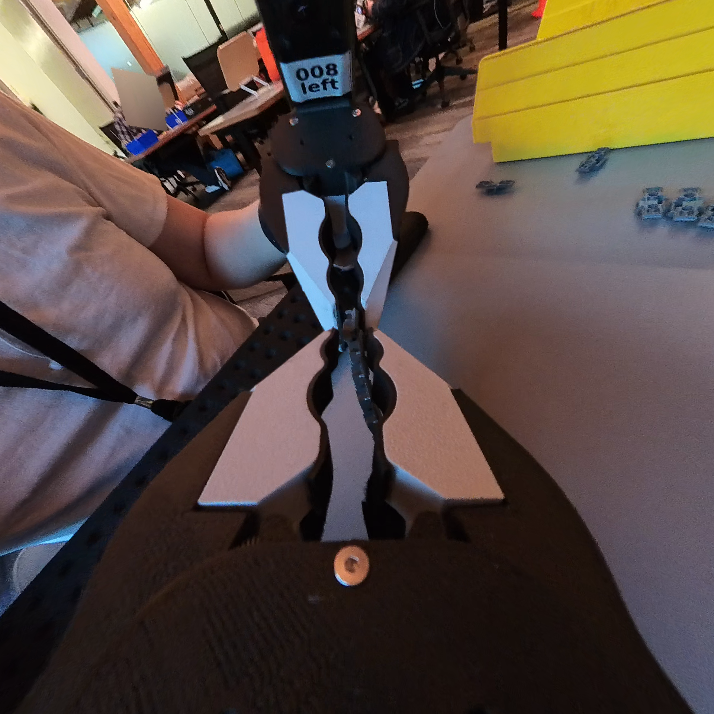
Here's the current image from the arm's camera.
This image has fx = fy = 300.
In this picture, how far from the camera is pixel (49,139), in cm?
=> Close to 28.0 centimeters.
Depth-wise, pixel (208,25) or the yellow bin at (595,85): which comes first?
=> I'd say the yellow bin at (595,85).
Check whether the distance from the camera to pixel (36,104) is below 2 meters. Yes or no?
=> No
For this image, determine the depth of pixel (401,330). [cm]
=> About 25.2 centimeters.
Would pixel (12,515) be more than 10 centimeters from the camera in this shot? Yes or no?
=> Yes
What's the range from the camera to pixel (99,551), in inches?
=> 7.8 inches from the camera.
